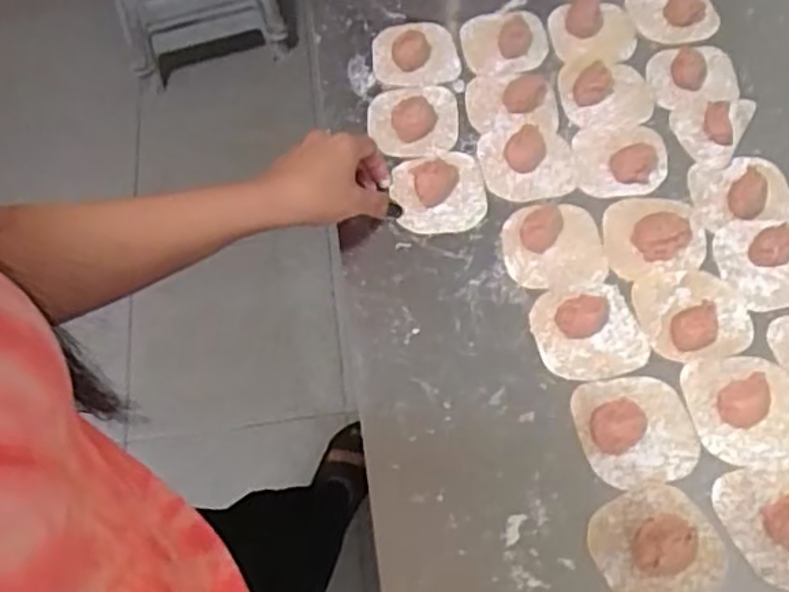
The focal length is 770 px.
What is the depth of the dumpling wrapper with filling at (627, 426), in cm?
52.7
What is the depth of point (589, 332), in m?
0.55
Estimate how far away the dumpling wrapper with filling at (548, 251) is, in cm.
60.1
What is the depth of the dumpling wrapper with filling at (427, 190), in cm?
63.5
